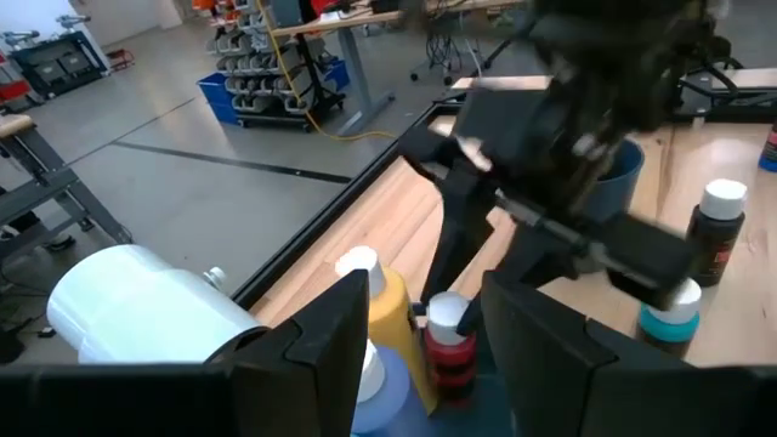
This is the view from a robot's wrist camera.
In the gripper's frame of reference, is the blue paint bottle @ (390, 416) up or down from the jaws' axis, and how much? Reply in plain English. In the tool frame, the vertical correction needed to align with the blue paint bottle @ (390, 416) is 103 millimetres down.
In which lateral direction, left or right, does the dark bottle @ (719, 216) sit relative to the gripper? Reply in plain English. Aligning the TCP with the dark bottle @ (719, 216) requires a shift to the right.
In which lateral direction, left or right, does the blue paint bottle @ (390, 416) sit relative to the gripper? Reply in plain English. Aligning the TCP with the blue paint bottle @ (390, 416) requires a shift to the left.
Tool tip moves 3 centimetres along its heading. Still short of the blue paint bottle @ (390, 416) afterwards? Yes
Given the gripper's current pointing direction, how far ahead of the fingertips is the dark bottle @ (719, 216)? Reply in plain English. The remaining forward travel before the fingers are even with the dark bottle @ (719, 216) is 207 millimetres.
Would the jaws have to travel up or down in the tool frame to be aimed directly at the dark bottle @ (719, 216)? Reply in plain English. In the gripper's own frame, pointing straight at the dark bottle @ (719, 216) requires the gripper to move down.
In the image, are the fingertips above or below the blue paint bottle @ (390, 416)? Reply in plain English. The fingertips appear above the blue paint bottle @ (390, 416) in the image.
